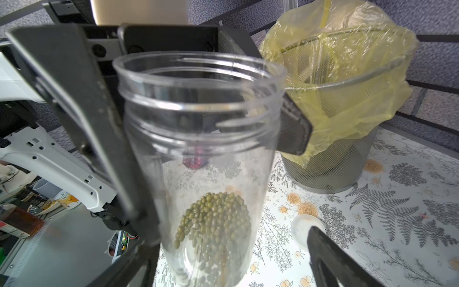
**Question:** Lateral offset direction of the yellow bag at (345,52) relative to the TCP: left or right?
**Answer:** right

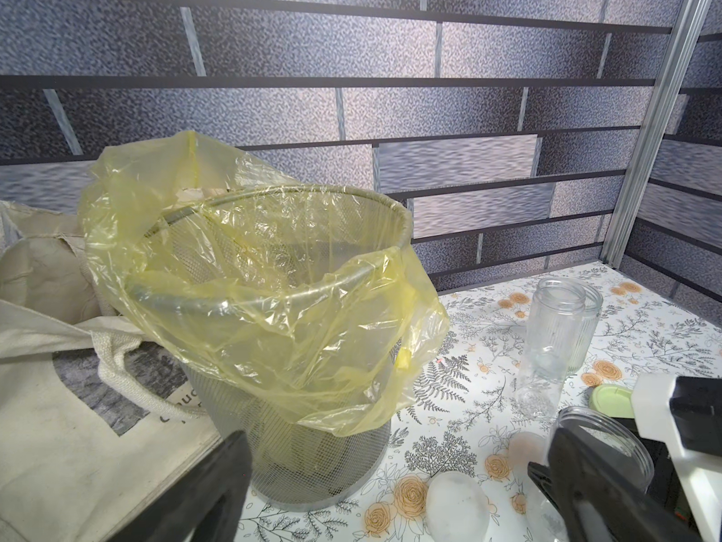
**Question:** Lateral offset direction of the yellow bag at (266,273) relative to the TCP: left or right?
**Answer:** left

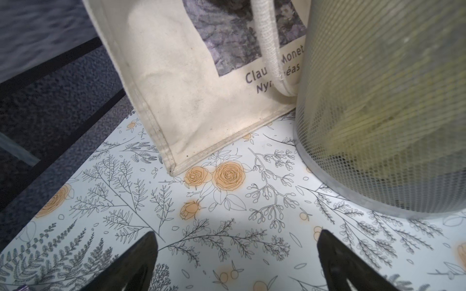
**Question:** Lateral offset direction of the cream cloth bag at (183,50) relative to the TCP: left or right?
**Answer:** left

